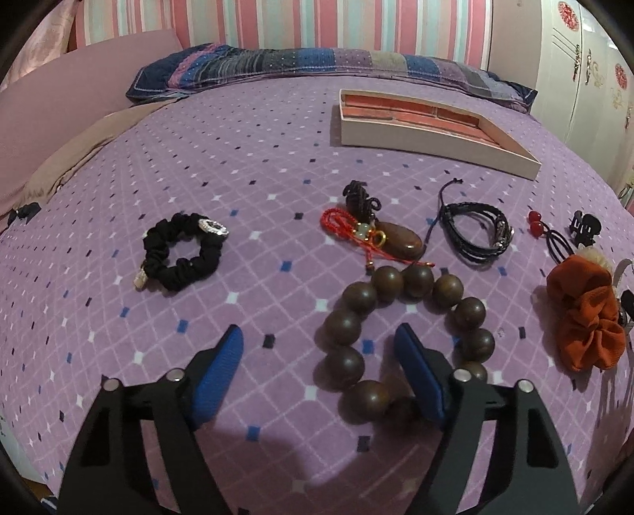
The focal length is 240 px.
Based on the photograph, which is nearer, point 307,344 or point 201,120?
point 307,344

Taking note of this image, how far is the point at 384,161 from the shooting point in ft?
0.836

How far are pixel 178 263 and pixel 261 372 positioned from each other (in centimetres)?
8.6

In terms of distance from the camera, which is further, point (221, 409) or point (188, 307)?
point (188, 307)

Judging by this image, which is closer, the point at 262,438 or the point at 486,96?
the point at 262,438

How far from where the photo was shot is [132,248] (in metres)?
0.167

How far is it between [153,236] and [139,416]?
5.02 inches

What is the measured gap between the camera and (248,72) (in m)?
0.831

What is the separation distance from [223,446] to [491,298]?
0.593ft

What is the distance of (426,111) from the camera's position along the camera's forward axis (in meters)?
0.420

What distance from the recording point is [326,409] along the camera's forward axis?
0.327 ft

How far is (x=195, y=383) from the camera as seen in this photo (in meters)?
0.068

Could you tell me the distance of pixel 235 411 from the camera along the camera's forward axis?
99mm

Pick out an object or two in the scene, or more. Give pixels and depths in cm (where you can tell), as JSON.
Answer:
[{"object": "black braided bracelet", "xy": [475, 234]}, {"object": "dark wooden bead bracelet", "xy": [412, 277]}, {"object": "red-cord pendant", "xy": [396, 237]}, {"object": "black scrunchie", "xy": [178, 269], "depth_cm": 13.5}]

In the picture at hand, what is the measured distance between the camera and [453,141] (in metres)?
0.255

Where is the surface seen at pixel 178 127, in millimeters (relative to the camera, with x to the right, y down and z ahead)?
(-314, -298, 426)

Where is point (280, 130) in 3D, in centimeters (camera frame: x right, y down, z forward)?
(-5.7, -20.0, 33.6)

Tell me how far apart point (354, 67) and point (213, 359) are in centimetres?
115.4
